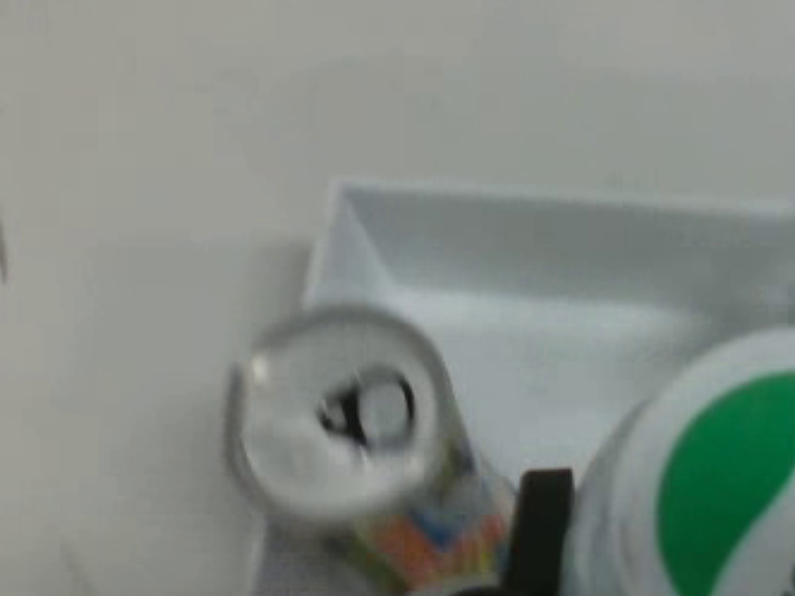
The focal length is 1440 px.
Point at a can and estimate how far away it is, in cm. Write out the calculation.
Pixel: (357, 458)
Endpoints: (266, 512), (459, 411)
Size in the image = sqrt((459 - 266)^2 + (512 - 411)^2) = 218 px
True size: about 4.8 cm
Distance from the camera = focal length * true size / size in the image = 1440 * 4.8 / 218 = 31.7 cm
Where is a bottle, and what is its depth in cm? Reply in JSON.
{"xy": [789, 554], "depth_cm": 15.0}
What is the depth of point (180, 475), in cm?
47.5
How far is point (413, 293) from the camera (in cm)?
46.7
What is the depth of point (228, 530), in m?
0.47
